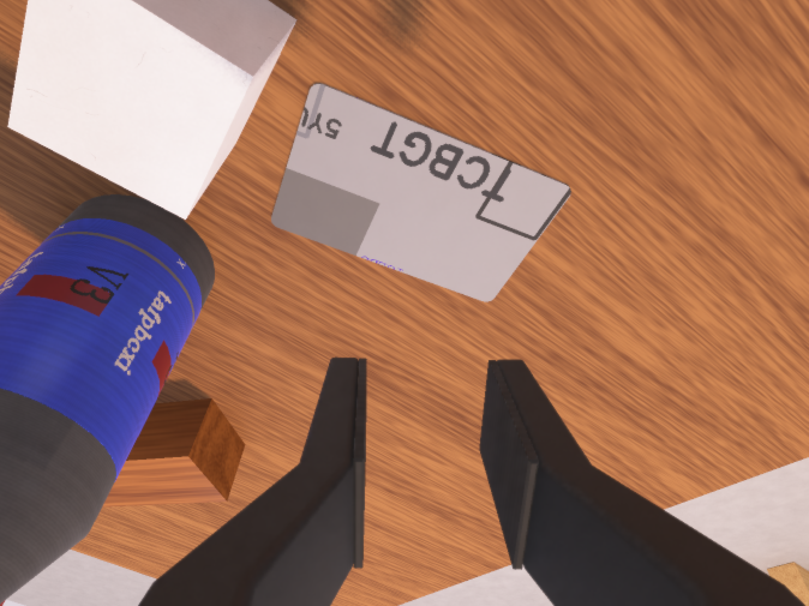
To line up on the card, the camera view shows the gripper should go up.
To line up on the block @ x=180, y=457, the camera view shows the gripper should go down.
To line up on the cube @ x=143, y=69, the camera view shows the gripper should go up.
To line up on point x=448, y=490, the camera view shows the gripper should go down.
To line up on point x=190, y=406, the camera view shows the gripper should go down.
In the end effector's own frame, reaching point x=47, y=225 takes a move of 130 mm left, 6 mm up and 106 mm forward.
